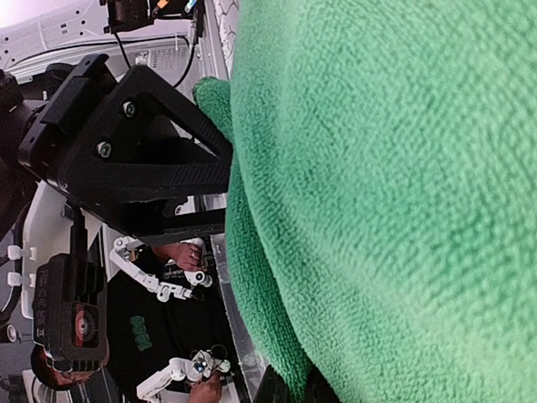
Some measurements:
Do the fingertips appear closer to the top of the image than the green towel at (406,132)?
No.

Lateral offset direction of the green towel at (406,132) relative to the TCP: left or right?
The green towel at (406,132) lies to the gripper's right.

